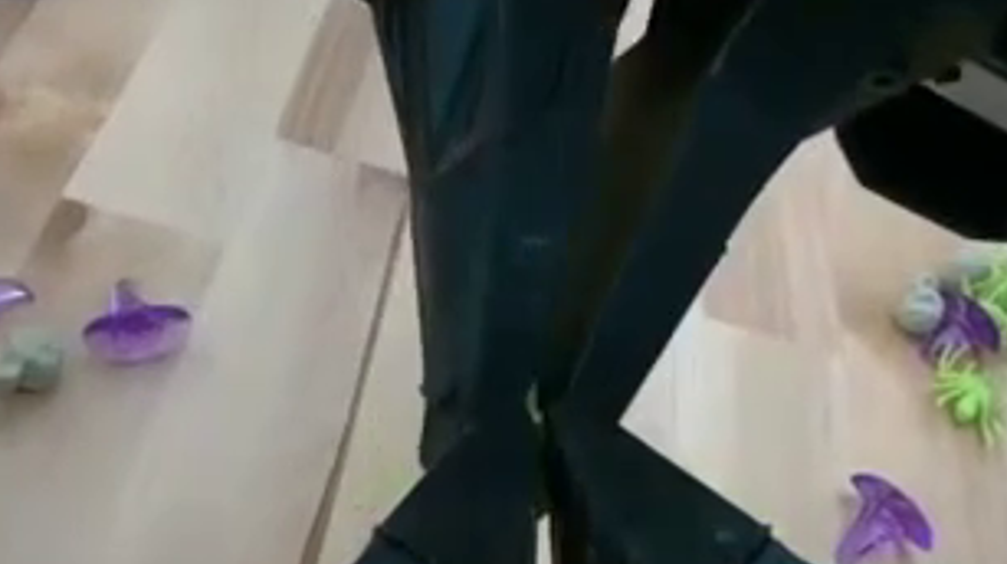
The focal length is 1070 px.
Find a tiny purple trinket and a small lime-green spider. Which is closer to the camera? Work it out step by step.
Tiny purple trinket: at (890, 526), depth ≈ 26.7 cm
Small lime-green spider: at (965, 395), depth ≈ 30.0 cm
Compare the depths: 26.7 < 30.0
Closer: tiny purple trinket
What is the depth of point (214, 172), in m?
0.289
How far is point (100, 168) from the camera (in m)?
0.280
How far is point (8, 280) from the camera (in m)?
0.250
